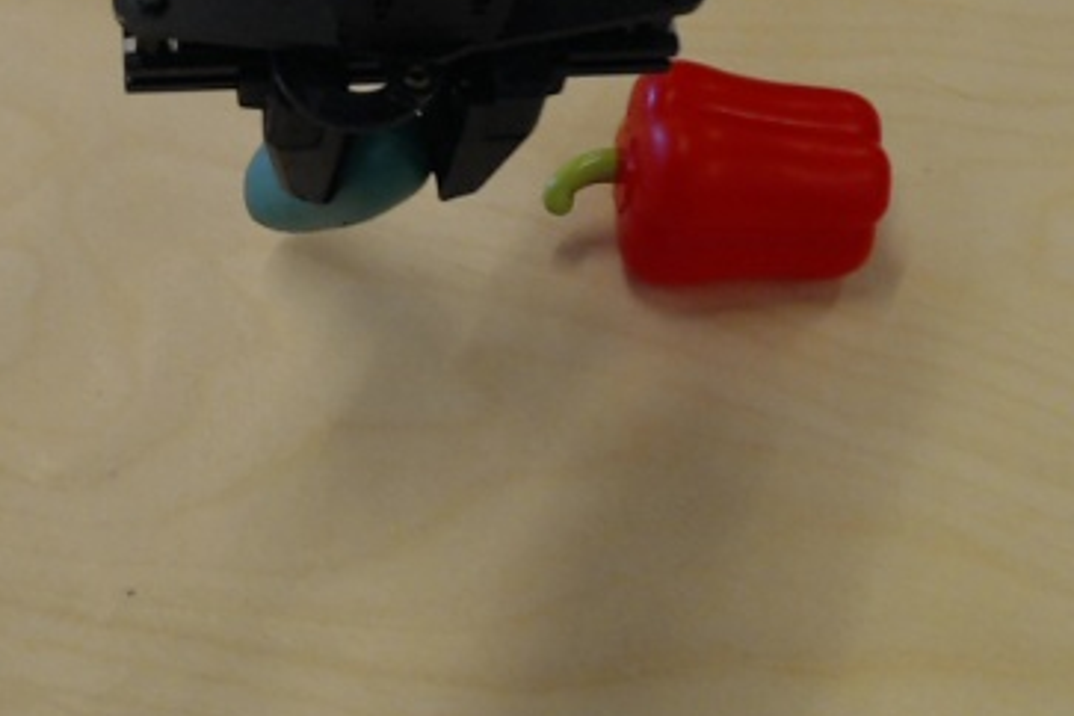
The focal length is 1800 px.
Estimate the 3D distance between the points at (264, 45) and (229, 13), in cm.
0.8
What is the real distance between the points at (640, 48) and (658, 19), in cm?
0.8
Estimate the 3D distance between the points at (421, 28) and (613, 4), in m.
0.04
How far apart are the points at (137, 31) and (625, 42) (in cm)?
9.0
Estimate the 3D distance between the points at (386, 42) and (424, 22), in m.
0.009
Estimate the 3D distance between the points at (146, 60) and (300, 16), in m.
0.03
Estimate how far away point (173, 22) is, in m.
0.30
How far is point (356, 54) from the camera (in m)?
0.31
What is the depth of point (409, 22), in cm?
29.7
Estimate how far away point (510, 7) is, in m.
0.30
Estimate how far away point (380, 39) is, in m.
0.30
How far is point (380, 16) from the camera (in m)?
0.29
